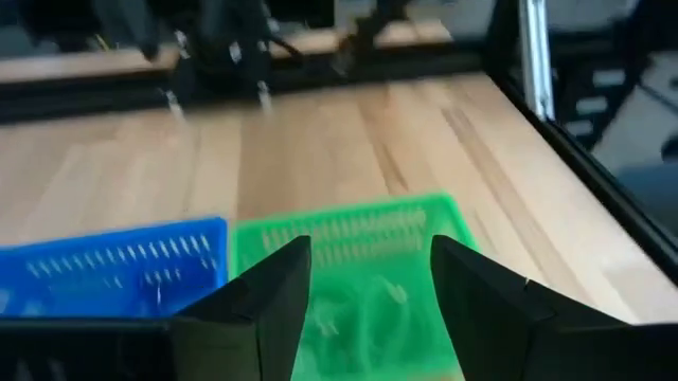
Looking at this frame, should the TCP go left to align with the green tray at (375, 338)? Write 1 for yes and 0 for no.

0

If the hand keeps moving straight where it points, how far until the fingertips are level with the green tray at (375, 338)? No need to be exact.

9cm.

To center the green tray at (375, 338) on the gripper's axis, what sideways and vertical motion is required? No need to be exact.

1cm to the right, 11cm down.

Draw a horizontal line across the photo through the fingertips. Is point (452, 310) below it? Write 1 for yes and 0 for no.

1.

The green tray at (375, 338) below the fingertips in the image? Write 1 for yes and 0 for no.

1.

